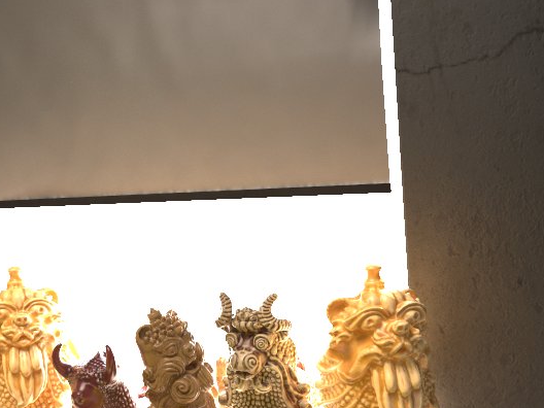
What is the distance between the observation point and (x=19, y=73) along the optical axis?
10.7 ft

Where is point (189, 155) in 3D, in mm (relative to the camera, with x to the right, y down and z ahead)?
(-282, -166, 3083)

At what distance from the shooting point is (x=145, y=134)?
3123mm

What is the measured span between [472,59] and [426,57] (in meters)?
0.12

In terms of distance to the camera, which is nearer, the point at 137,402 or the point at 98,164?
the point at 137,402

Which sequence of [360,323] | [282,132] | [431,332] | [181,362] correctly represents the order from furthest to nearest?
[282,132], [431,332], [181,362], [360,323]

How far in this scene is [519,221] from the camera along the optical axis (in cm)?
256

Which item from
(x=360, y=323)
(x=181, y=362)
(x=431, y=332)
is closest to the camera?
(x=360, y=323)

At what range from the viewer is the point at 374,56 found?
2840 millimetres

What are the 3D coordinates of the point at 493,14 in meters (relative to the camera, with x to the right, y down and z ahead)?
(0.59, -0.51, 2.52)

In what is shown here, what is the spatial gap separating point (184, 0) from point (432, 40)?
0.89 meters

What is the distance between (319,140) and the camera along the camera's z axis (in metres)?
2.93

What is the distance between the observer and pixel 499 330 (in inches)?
103

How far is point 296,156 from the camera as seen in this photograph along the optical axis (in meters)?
2.96

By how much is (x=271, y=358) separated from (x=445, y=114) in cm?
83

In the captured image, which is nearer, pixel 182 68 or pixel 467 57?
pixel 467 57

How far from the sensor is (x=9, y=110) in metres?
3.27

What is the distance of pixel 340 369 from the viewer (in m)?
2.27

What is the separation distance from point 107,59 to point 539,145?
1.46m

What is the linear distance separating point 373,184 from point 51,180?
1.19 meters

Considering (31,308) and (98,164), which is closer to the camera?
(31,308)

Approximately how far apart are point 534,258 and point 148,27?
145 cm

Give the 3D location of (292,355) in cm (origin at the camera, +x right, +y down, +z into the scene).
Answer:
(5, 40, 245)
